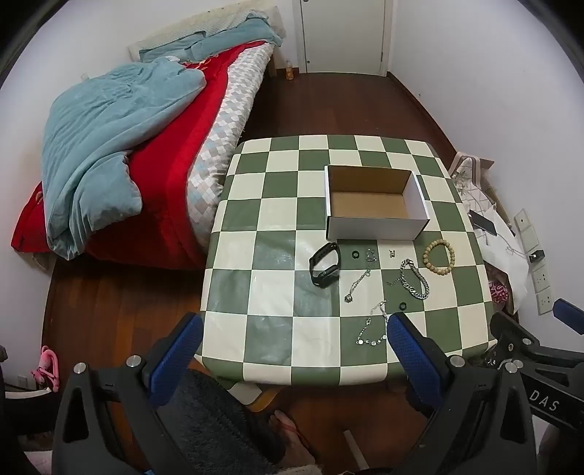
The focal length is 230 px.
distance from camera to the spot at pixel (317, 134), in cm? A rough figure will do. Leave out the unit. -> 123
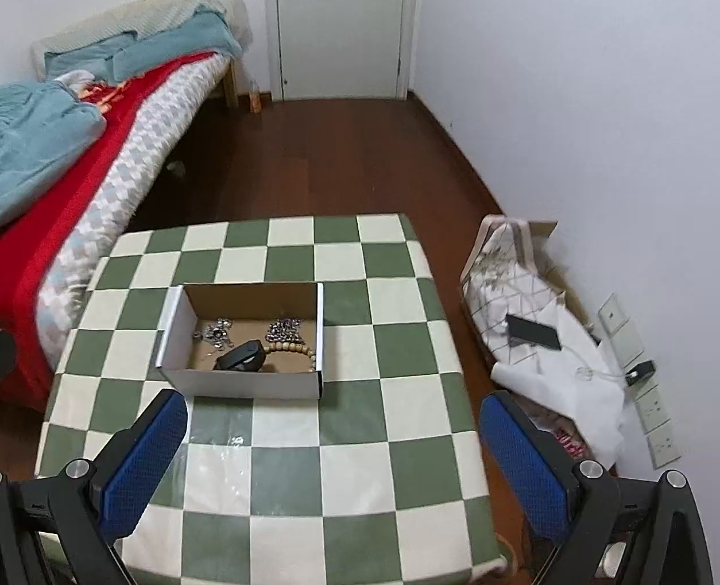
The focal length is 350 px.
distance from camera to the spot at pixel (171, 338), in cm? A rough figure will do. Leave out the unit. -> 36
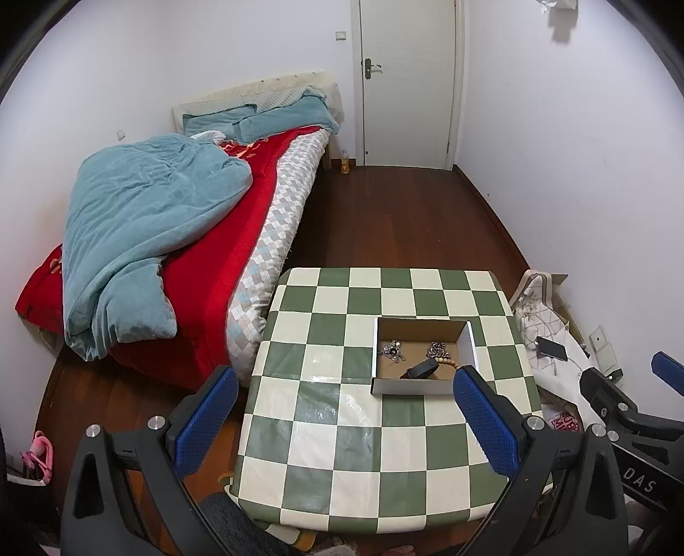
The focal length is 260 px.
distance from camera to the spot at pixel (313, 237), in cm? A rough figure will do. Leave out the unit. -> 148
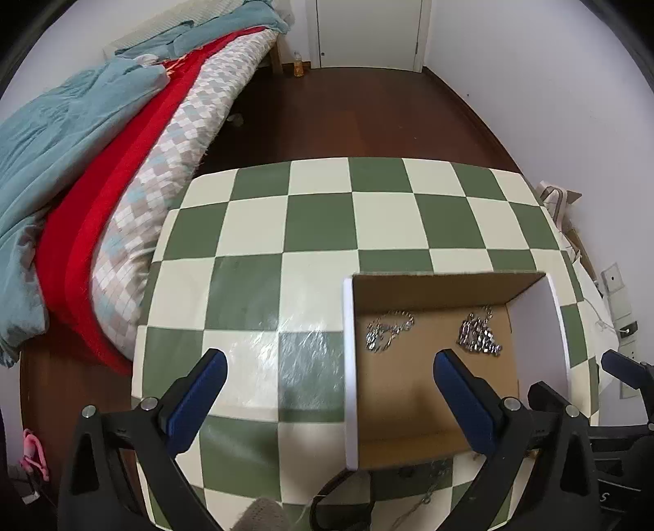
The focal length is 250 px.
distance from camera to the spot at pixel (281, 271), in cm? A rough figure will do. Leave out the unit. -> 24
